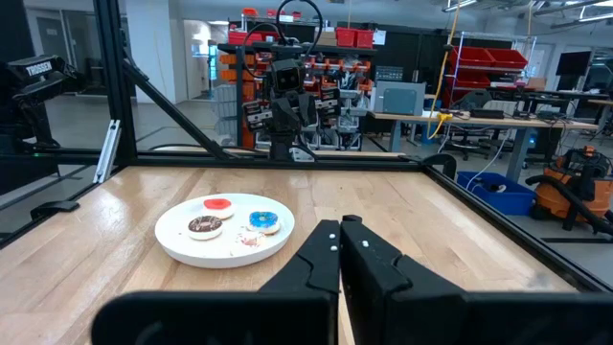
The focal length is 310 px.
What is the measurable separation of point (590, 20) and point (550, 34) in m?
0.47

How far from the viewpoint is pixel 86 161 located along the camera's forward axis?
0.71 m

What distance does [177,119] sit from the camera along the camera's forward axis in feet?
2.28

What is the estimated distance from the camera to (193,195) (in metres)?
0.58

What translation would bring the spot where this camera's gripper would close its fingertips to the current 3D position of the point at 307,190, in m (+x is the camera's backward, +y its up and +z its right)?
(-0.522, -0.014, -0.012)

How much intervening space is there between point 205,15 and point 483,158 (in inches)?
166.58

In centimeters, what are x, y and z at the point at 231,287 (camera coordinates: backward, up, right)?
(-35.2, -12.9, -8.9)

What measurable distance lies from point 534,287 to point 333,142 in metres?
1.97

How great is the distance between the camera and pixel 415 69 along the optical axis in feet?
11.81

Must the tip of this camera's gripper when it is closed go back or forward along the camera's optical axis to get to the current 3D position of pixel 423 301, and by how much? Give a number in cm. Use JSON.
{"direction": "back", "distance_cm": 6.5}

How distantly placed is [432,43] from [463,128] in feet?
3.48

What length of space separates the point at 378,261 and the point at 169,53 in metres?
5.26

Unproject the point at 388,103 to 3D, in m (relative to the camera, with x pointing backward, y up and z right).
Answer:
(-2.215, 0.511, 0.573)

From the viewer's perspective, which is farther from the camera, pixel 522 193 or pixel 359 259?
pixel 522 193

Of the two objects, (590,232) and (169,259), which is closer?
(169,259)

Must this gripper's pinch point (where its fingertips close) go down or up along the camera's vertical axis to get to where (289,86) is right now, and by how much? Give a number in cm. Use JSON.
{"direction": "up", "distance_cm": 18.0}

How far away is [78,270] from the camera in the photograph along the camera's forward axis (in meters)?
0.36

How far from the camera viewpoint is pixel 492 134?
3.64 meters

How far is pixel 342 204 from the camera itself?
57.7cm

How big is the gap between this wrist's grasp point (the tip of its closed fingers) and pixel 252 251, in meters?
0.30

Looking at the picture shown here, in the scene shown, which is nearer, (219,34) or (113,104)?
(113,104)

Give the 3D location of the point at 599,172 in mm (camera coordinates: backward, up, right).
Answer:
(-2138, 8, 2037)

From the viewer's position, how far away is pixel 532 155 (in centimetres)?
345.8

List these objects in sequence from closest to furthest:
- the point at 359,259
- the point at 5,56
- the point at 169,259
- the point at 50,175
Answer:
the point at 359,259 < the point at 169,259 < the point at 5,56 < the point at 50,175

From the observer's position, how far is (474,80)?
359.5 cm

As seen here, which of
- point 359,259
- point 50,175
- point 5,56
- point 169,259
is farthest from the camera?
point 50,175

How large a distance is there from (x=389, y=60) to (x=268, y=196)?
3.40 m
